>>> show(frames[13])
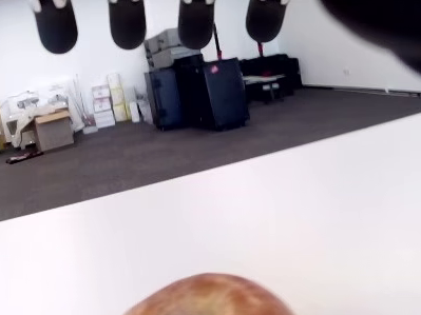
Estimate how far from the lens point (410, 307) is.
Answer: Roughly 22.3 centimeters.
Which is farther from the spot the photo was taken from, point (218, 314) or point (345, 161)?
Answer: Point (345, 161).
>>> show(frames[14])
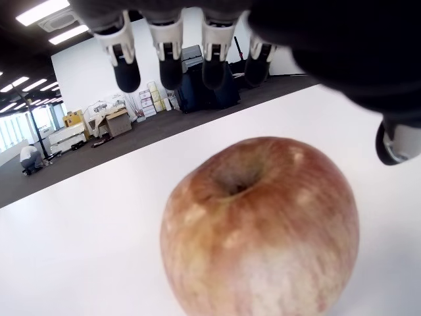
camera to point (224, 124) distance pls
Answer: Roughly 50.7 centimeters.
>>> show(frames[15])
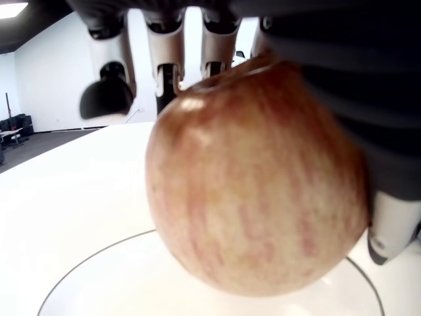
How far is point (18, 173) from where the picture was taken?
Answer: Roughly 53.4 centimeters.
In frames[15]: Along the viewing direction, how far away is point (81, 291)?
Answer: Roughly 14.3 centimeters.
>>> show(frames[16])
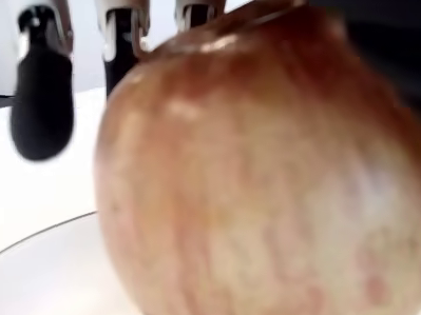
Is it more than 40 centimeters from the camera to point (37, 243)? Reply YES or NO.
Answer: NO.
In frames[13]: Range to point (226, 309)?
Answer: Roughly 14.7 centimeters.
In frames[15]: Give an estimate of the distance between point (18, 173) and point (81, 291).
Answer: Roughly 54.8 centimeters.
